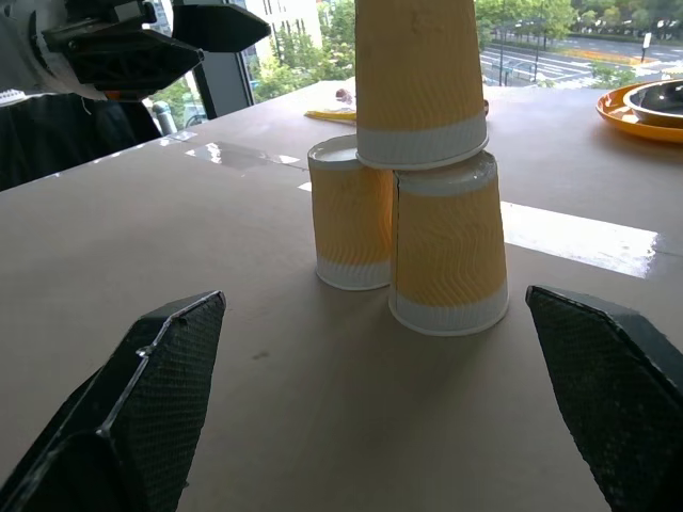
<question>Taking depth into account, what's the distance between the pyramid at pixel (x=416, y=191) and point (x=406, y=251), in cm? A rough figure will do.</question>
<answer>around 4 centimeters</answer>
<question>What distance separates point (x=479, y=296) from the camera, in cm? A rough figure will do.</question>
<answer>around 22 centimeters</answer>
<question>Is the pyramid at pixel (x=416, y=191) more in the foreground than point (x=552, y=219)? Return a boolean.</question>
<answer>true</answer>
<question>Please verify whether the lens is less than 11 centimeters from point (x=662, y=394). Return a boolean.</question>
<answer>true</answer>
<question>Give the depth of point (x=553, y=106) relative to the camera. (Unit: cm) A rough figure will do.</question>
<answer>around 55 centimeters</answer>
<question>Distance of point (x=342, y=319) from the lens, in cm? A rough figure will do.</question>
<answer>around 25 centimeters</answer>
